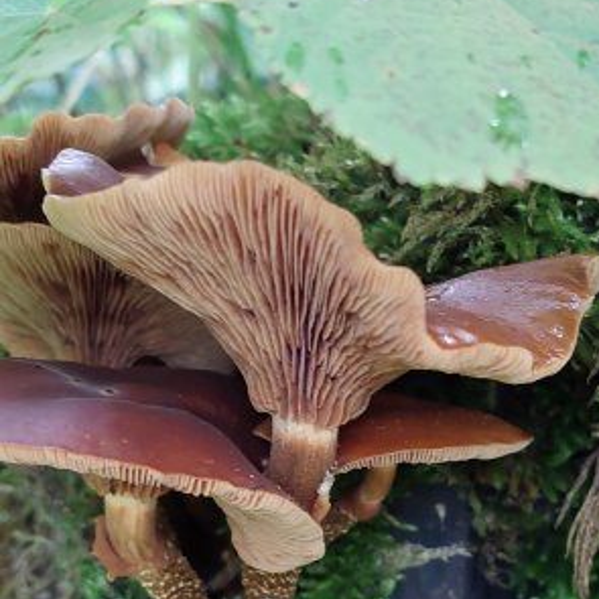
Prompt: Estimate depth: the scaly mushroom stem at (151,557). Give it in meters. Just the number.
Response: 0.168

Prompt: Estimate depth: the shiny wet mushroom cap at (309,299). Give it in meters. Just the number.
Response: 0.146

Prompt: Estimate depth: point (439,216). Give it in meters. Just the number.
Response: 0.175

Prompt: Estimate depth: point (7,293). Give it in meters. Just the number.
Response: 0.170

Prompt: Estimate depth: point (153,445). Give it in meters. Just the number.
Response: 0.142

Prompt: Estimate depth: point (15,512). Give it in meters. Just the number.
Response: 0.213

